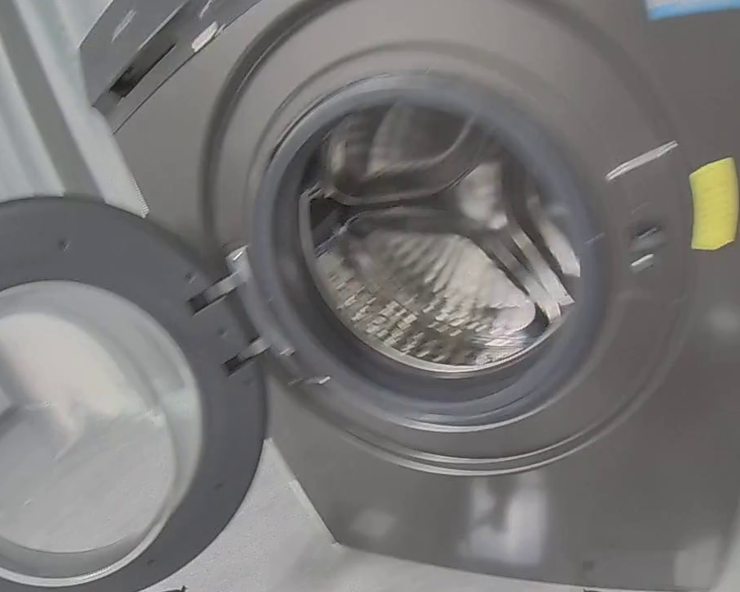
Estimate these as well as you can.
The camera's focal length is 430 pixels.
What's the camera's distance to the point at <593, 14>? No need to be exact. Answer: ~221 millimeters.
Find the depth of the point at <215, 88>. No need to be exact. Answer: ~360 millimeters.
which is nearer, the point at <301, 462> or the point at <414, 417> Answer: The point at <414, 417>.
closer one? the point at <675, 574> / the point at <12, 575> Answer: The point at <12, 575>.
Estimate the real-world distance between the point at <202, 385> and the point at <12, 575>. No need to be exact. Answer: ~296 millimeters.
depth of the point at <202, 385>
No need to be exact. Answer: ~419 millimeters.
